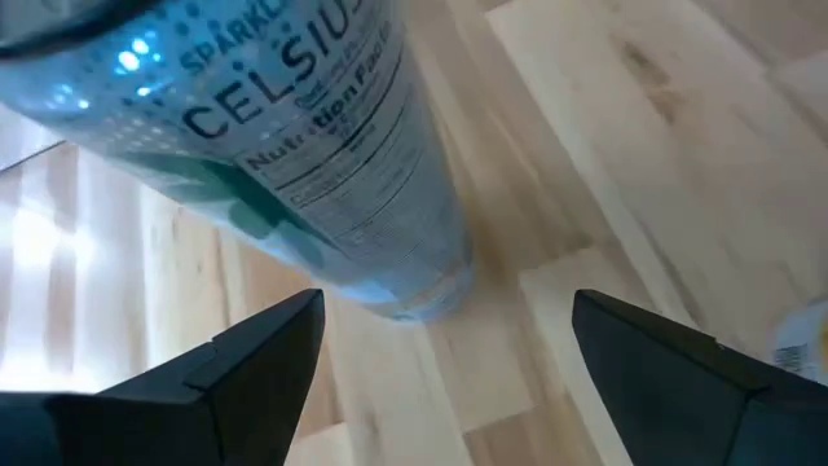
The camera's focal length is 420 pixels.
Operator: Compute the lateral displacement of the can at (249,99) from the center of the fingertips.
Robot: 3.3 cm left
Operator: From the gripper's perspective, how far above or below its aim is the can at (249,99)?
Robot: 5.3 cm up
